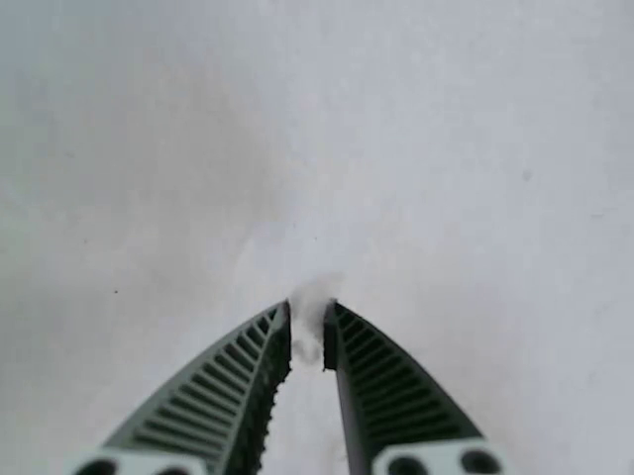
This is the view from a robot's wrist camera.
### How far is it from pixel (x=614, y=271) over to the white table near (x=396, y=149)? Roughly is fine. Reply in plain English.
As the crow flies, pixel (x=614, y=271) to the white table near (x=396, y=149) is 0.11 m.

### How far is it from pixel (x=358, y=206) over to pixel (x=181, y=186)? Roughly is fine. Reply in plain English.
As the crow flies, pixel (x=358, y=206) to pixel (x=181, y=186) is 0.06 m.

### How far is it from pixel (x=418, y=154) over to pixel (x=215, y=297)? Roughly is fine. Reply in plain English.
As the crow flies, pixel (x=418, y=154) to pixel (x=215, y=297) is 0.09 m.

### How far is it from pixel (x=121, y=19) over to pixel (x=607, y=425)? Roughly is fine. Reply in plain English.
As the crow flies, pixel (x=121, y=19) to pixel (x=607, y=425) is 0.25 m.

### How much distance separates the camera from the white table near (x=396, y=149)? Roughly is fine. Reply in plain English.
The white table near (x=396, y=149) has a depth from the camera of 0.17 m.

### What distance is pixel (x=121, y=19) from the camera at? Roughly is fine. Reply in plain English.
Along the camera's viewing axis, pixel (x=121, y=19) is 0.15 m out.

### Let me know the depth of pixel (x=358, y=206). Roughly is fine. Reply in plain English.
The distance between the lens and pixel (x=358, y=206) is 0.17 m.

